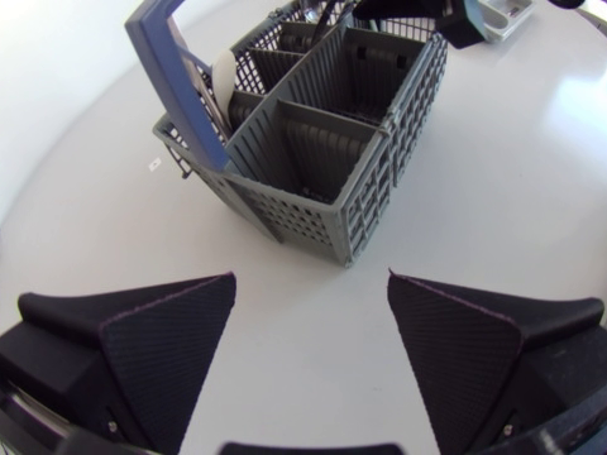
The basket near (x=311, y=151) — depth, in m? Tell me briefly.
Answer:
Roughly 0.198m.
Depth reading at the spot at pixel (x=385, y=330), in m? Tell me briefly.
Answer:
About 0.205m.
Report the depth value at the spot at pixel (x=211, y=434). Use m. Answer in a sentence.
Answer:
It's about 0.195m away.
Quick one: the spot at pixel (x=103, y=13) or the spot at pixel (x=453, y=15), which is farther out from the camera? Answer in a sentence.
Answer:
The spot at pixel (x=103, y=13) sits farther back.
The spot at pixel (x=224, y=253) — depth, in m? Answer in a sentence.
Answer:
It's 0.261m away.
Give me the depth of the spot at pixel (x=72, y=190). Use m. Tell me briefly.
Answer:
0.371m, roughly.
